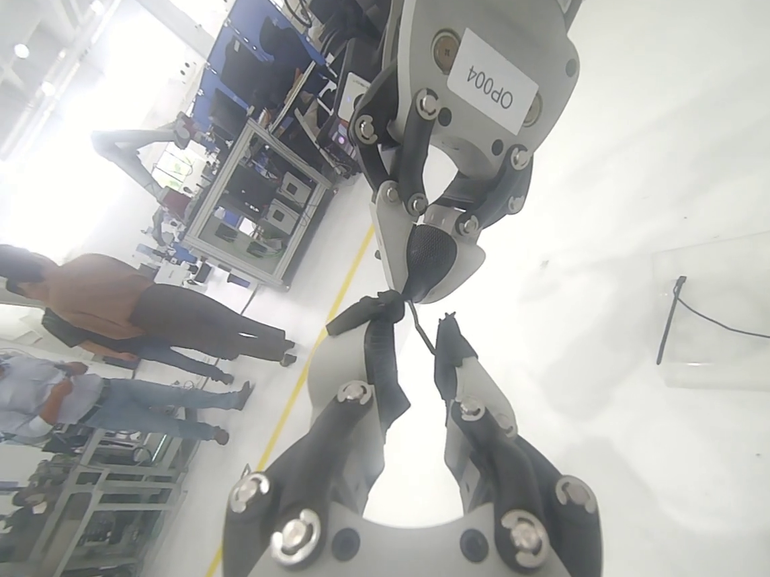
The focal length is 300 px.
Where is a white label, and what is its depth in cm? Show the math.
Location: (485, 79)
Opposite edges: (456, 57), (528, 109)
Span in pixels = sqrt((528 - 456)^2 + (109 - 57)^2) = 89 px
Physical span ≈ 3.5 cm
Depth = focal length * physical span / span in pixels = 300 * 3.5 / 89 = 11.8 cm
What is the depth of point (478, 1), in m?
0.100
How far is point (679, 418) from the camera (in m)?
0.227
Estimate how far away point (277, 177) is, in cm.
292.3
